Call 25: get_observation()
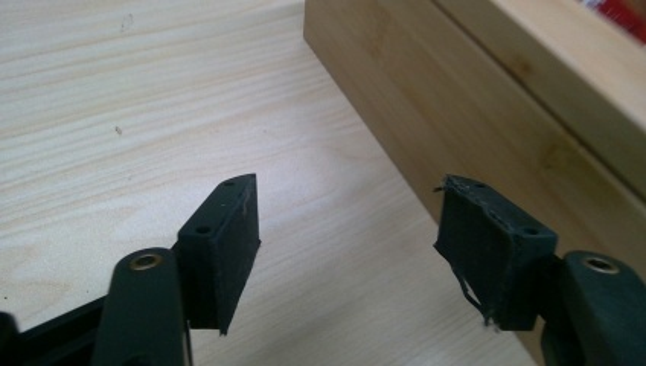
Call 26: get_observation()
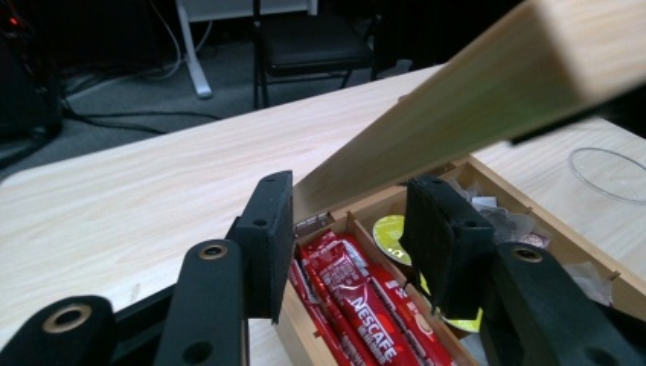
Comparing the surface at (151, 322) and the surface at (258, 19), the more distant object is the surface at (258, 19).
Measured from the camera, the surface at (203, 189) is 373 mm away.
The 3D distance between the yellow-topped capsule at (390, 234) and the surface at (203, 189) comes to 226 mm.
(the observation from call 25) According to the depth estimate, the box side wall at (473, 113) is 107 mm from the camera.
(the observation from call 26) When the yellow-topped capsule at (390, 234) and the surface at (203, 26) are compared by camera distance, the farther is the surface at (203, 26).
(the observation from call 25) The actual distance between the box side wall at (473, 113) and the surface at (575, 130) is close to 31 mm.
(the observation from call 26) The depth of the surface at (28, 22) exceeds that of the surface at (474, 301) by 1418 mm.
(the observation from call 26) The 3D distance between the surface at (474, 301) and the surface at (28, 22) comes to 2113 mm.
